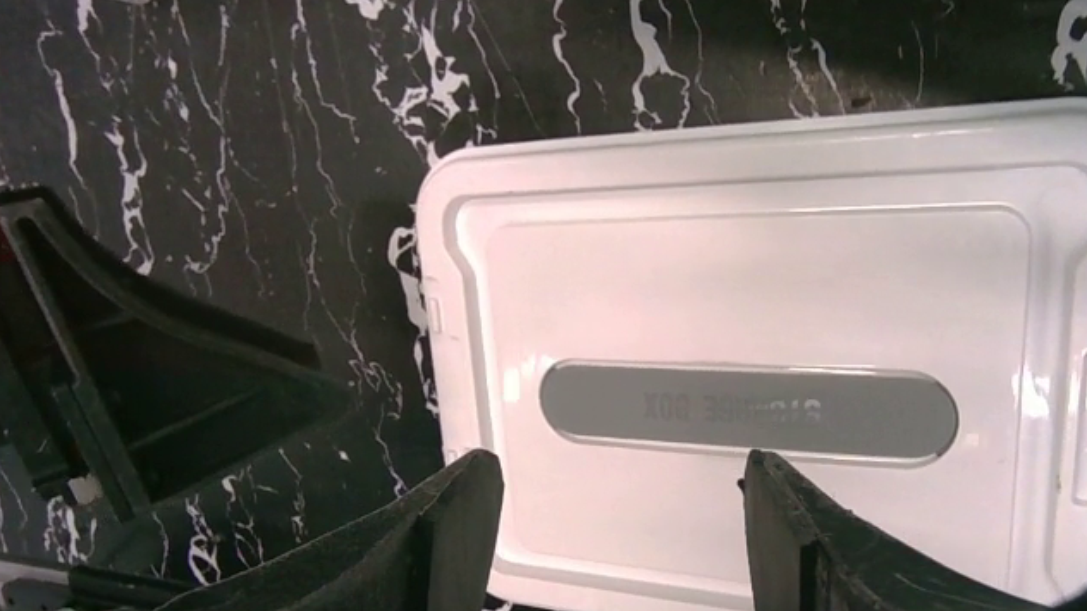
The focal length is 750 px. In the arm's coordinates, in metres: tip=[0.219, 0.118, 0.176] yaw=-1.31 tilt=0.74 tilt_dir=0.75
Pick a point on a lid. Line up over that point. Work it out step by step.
Lid: at (850, 293)
Spot straight below the gripper: (787, 341)
Error right in the image ≈ 0.023 m
Error up in the image ≈ 0.019 m
Image right, in the arm's axes = (cos(yaw), sin(yaw)) = (cos(-1.31), sin(-1.31)) = (0.258, -0.966)
Image up, in the arm's axes = (-sin(yaw), cos(yaw)) = (0.966, 0.258)
Move = error right * image right + error up * image up = 0.023 * (0.258, -0.966) + 0.019 * (0.966, 0.258) = (0.024, -0.017) m
Target = tip + move = (0.219, 0.118) + (0.024, -0.017) = (0.243, 0.101) m
Distance to move = sqrt(0.024^2 + (-0.017)^2) = 0.029 m
Lined up to begin with (within 0.02 m)? 0.029 >= 0.02, so no
